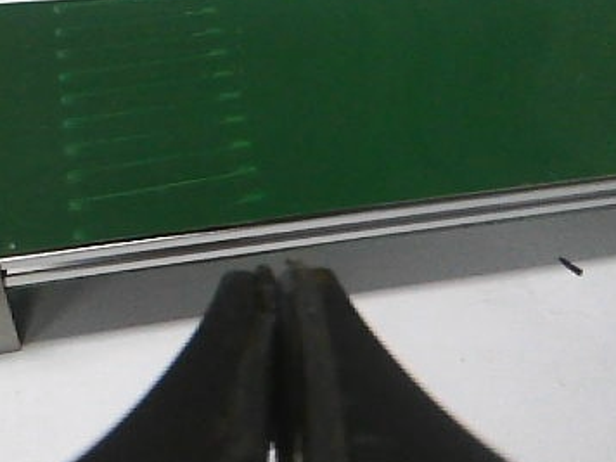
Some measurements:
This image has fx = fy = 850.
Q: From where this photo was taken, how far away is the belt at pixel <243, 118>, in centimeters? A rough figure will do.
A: 38 centimeters.
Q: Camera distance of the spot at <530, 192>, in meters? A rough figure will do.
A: 0.38 meters.
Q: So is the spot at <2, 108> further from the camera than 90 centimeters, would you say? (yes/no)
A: No.
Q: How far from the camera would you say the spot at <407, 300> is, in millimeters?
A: 419 millimeters.
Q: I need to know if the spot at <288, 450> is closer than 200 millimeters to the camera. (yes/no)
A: Yes.
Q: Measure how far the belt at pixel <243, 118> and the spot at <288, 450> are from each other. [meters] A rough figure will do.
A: 0.29 meters.
